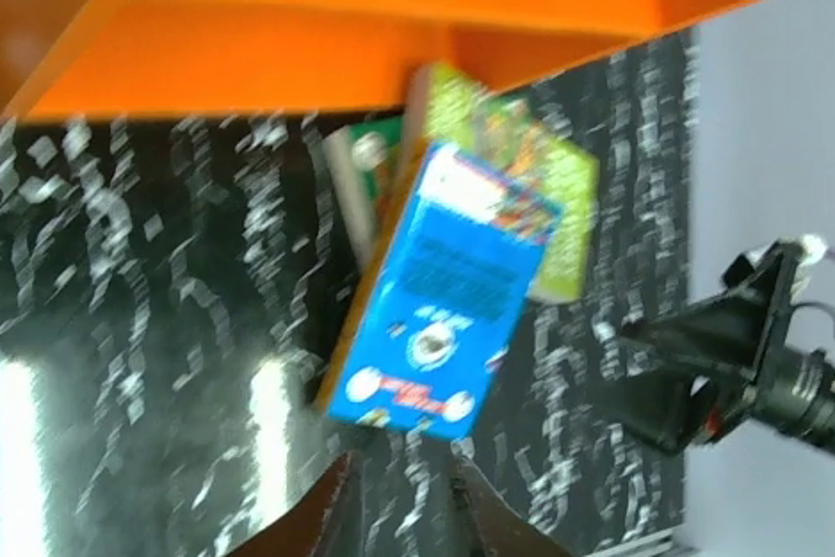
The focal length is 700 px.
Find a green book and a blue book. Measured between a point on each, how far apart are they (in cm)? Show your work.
Green book: pixel (453, 107), depth ~ 50.9 cm
Blue book: pixel (440, 298), depth ~ 49.8 cm
Difference in the image plane ~ 14.2 cm
Depth difference = 50.9 - 49.8 = 1.1 cm
Straight-line distance = sqrt(difference in the image plane**2 + depth difference**2) = sqrt(14.2**2 + 1.1**2) = 14.2 cm
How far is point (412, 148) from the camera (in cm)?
49.5
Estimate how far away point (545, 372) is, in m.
0.66
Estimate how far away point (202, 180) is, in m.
0.44
